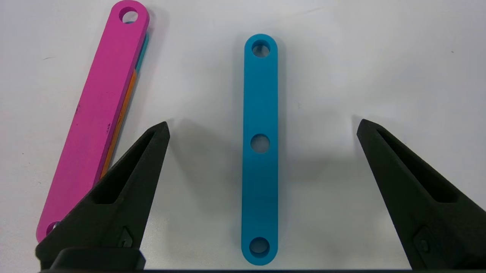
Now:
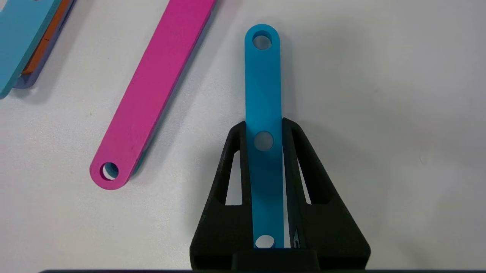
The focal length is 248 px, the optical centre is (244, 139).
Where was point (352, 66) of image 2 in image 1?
out of view
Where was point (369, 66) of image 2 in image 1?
out of view
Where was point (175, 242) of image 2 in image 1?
out of view
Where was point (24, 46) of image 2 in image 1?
out of view
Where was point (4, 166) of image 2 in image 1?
out of view
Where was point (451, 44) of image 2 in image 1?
out of view
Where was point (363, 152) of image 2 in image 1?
out of view
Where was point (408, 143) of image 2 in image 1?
out of view
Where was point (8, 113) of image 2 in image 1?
out of view
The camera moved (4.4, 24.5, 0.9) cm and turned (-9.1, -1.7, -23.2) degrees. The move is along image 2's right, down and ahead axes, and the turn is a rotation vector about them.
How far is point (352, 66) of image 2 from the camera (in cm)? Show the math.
Match in image 1: out of view, so can't triangulate
Depth by eye ≈ 13.3 cm
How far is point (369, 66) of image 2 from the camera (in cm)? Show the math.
Match in image 1: out of view, so can't triangulate
Depth by eye ≈ 13.3 cm
